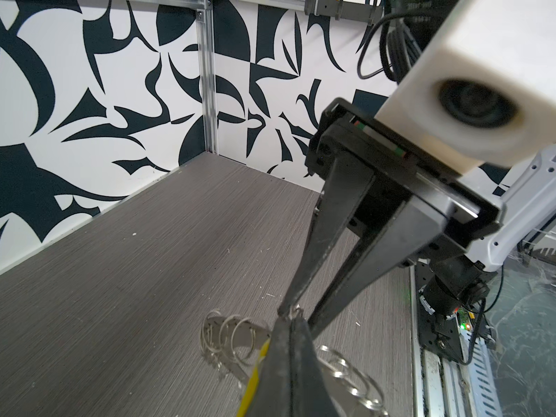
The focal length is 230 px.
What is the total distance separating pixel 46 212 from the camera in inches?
19.81

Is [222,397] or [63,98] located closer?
[222,397]

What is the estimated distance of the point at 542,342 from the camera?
0.437 meters

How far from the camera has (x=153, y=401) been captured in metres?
0.330

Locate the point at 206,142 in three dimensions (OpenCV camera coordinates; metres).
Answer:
(-0.268, -0.235, 0.891)

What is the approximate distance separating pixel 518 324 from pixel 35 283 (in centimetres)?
91.9

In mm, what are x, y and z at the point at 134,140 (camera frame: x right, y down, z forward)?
(-377, -169, 626)

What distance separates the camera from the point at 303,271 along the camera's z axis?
0.107m

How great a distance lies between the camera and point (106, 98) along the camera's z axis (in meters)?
0.530

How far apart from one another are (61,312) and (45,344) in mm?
46

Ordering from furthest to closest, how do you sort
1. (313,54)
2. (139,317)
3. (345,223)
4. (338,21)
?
1. (313,54)
2. (338,21)
3. (139,317)
4. (345,223)

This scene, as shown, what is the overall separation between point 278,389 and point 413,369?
448 mm

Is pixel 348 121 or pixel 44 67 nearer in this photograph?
pixel 348 121

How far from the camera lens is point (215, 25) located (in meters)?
0.689

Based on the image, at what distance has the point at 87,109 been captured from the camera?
1.660 ft

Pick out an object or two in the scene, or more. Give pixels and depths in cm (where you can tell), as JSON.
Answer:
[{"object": "flat grey disc", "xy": [248, 334]}, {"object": "key", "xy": [253, 379], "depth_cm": 6.9}]

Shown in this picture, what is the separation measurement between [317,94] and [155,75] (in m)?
0.442

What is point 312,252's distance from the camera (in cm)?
10.7
